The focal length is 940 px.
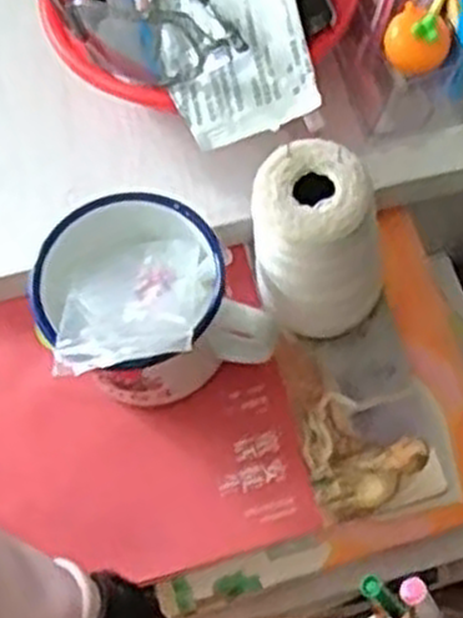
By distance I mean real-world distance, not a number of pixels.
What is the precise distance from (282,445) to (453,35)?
22.3 cm

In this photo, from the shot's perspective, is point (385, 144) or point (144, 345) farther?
point (385, 144)

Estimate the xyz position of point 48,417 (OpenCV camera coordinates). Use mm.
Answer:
(-93, 55, 498)

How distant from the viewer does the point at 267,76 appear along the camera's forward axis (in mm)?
452

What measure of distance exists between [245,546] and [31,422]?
126mm

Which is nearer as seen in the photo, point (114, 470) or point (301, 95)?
point (301, 95)

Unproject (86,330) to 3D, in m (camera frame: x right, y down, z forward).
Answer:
(-0.063, 0.009, 0.425)

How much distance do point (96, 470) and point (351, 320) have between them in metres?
0.149

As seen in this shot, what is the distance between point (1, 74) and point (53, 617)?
0.326 meters

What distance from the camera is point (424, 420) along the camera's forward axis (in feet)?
1.559

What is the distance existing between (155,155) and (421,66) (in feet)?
0.491

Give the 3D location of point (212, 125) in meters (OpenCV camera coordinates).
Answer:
(-0.009, -0.090, 0.460)

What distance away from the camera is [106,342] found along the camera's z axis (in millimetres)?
414

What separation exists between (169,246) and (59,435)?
116 mm

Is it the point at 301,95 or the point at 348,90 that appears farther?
the point at 348,90

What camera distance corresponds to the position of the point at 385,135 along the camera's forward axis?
0.501 m

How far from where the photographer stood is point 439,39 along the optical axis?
44.4cm

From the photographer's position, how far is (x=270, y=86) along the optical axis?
451 millimetres

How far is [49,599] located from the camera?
364 millimetres

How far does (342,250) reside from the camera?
1.363 feet

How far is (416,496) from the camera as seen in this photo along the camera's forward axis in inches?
18.14
